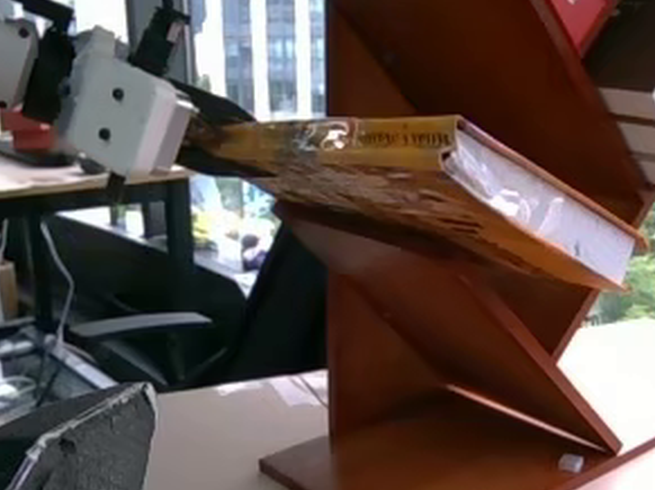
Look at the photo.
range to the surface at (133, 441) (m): 0.096
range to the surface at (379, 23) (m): 0.502
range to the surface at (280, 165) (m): 0.425
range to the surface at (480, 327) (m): 0.500
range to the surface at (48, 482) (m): 0.074
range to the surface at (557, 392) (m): 0.524
